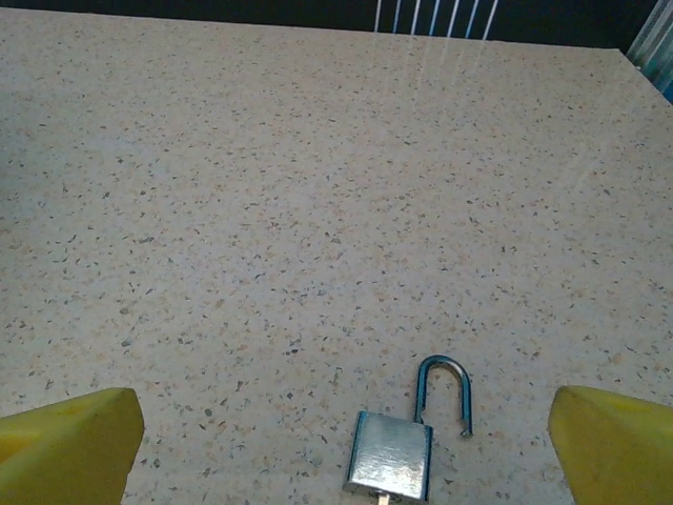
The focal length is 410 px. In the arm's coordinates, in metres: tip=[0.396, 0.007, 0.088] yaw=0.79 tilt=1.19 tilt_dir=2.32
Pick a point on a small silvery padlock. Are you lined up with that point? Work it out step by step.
Small silvery padlock: pixel (390, 453)
Where the gripper would land if lowered straight down: (326, 489)
Error right in the picture ≈ 0.022 m
Error up in the picture ≈ 0.009 m
Picture right, in the arm's axes = (cos(yaw), sin(yaw)) = (cos(0.79), sin(0.79)) = (0.704, 0.710)
Picture up, in the arm's axes = (-sin(yaw), cos(yaw)) = (-0.710, 0.704)
Move = error right × picture right + error up × picture up = 0.022 × (0.704, 0.710) + 0.009 × (-0.710, 0.704) = (0.009, 0.022) m
Target = tip + move = (0.396, 0.007) + (0.009, 0.022) = (0.405, 0.029) m
Length of the move = √(0.009² + 0.022²) = 0.024 m
Lined up (within 0.02 m)? 0.024 ≥ 0.02, so no
